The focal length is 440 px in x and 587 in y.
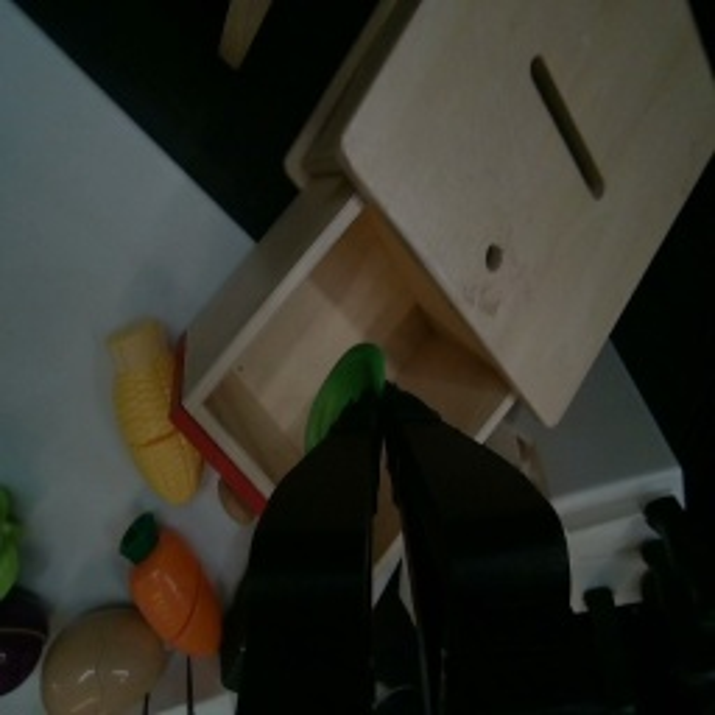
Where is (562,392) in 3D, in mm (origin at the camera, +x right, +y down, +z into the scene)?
(104, 14, 224)

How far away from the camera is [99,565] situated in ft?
0.831

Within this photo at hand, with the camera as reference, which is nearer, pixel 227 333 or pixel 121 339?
pixel 227 333

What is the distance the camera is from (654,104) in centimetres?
21.3

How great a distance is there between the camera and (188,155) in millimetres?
235

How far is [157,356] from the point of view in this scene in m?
0.225

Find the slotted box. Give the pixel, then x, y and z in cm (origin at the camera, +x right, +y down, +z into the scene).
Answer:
(506, 168), at (6.4, -6.1, 19.0)

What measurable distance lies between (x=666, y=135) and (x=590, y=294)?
2.80 inches

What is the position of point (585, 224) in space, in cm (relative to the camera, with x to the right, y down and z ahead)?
(10.9, -4.7, 21.0)

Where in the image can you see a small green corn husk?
(347,392)

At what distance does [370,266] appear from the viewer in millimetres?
281

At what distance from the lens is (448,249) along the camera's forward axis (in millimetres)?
187

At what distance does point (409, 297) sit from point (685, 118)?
0.537 ft

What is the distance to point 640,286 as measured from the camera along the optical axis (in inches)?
14.41

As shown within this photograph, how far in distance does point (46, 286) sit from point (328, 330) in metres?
0.152

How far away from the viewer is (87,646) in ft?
0.785

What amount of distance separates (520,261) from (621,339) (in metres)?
0.225

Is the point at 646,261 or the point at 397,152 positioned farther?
the point at 646,261

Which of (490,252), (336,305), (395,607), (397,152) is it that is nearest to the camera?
(397,152)
